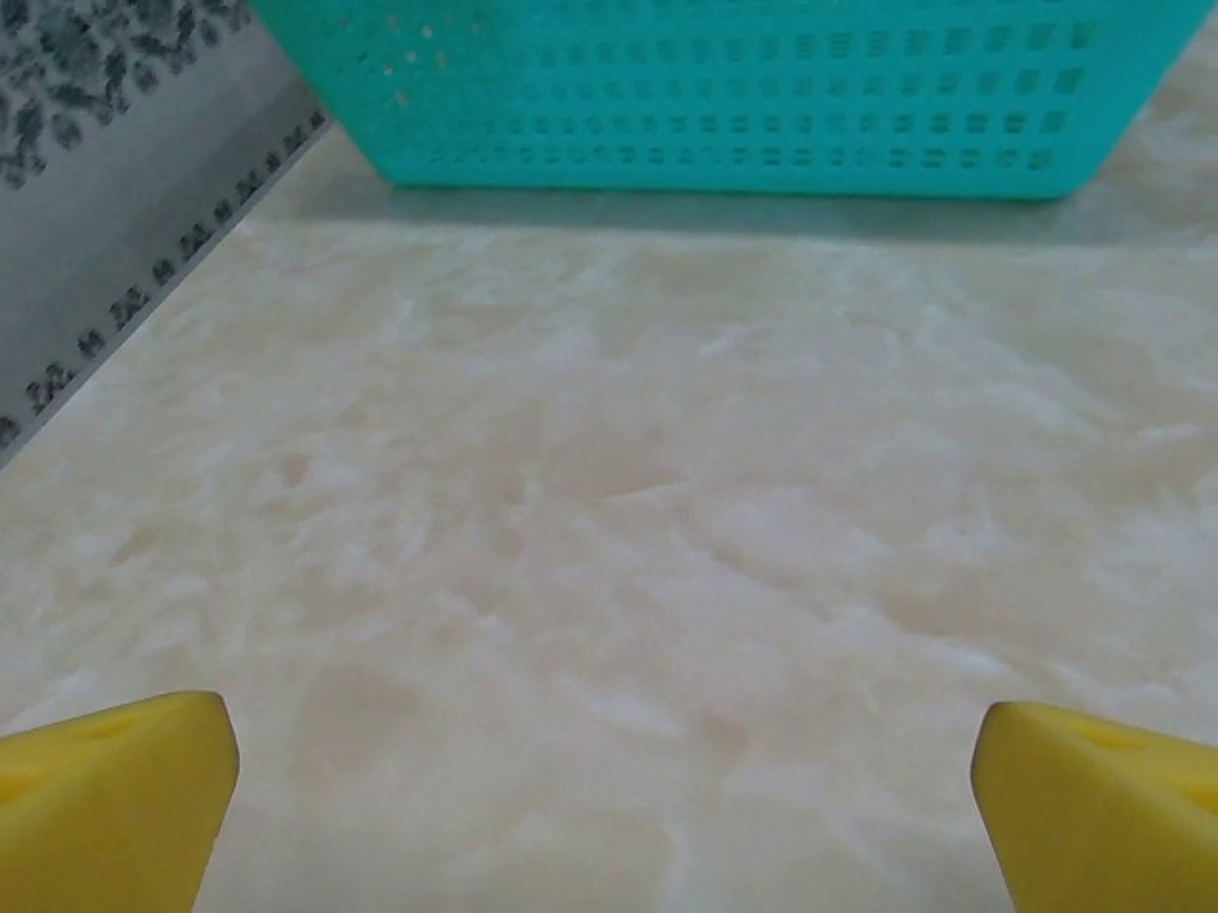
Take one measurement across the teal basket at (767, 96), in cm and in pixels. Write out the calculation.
True size: about 28.0 cm
Edge pixels: (324, 98), (1146, 98)
Apparent size = 1146 - 324 = 822 px
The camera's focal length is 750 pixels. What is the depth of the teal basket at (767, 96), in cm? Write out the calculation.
Distance from the camera = focal length * true size / apparent size = 750 * 28.0 / 822 = 25.5 cm
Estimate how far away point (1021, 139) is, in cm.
23.1
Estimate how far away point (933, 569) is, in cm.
16.8
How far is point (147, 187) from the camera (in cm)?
38.2
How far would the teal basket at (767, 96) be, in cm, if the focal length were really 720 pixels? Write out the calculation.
Distance from the camera = focal length * true size / apparent size = 720 * 28.0 / 822 = 24.5 cm
